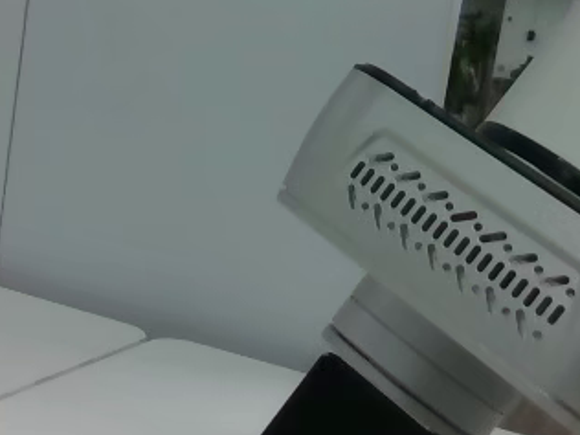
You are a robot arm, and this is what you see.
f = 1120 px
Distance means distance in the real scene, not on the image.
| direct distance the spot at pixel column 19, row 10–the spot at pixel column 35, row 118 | 4.0 inches |
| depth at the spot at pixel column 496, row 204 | 13.5 inches |
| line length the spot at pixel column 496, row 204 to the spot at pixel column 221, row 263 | 24.9 inches |
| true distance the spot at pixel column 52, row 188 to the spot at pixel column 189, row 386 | 10.9 inches |
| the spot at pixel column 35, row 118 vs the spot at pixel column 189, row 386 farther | the spot at pixel column 35, row 118 |
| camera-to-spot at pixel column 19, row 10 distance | 39.2 inches |
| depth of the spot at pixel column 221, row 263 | 37.9 inches |
